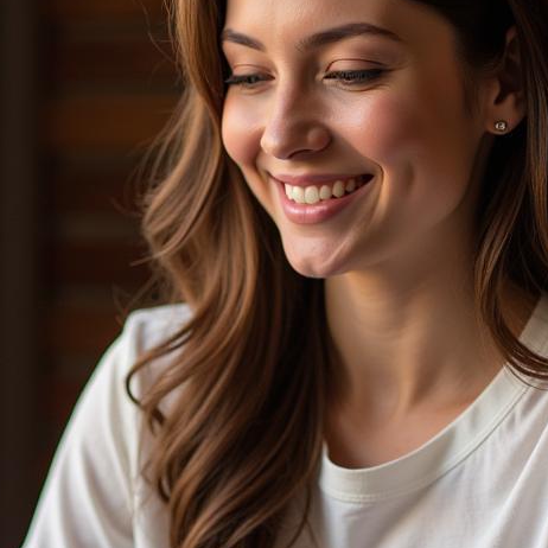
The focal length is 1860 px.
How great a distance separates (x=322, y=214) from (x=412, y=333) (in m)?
0.16

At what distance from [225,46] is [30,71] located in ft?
5.36

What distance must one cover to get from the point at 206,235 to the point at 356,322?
170 mm

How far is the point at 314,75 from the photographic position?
5.01ft

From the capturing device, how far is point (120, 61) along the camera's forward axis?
326cm

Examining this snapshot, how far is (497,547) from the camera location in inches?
58.3

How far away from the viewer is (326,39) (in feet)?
4.95

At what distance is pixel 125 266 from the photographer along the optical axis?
10.7ft

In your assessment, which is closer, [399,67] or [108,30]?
[399,67]

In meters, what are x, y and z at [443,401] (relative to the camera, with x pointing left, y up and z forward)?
(-0.14, -0.11, 1.59)

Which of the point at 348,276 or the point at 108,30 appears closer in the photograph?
the point at 348,276

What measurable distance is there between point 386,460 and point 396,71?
0.33 m

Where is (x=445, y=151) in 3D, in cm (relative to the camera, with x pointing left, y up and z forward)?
(-14, 10, 155)

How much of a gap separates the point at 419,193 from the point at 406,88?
87 millimetres

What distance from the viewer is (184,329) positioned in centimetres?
170

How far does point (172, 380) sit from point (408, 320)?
22 cm

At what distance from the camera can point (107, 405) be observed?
1714 millimetres

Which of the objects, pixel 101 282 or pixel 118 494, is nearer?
pixel 118 494

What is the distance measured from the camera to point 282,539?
1582 millimetres

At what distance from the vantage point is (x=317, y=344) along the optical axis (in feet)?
5.54

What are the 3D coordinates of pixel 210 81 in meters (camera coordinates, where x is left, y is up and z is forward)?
(0.06, 0.17, 1.65)
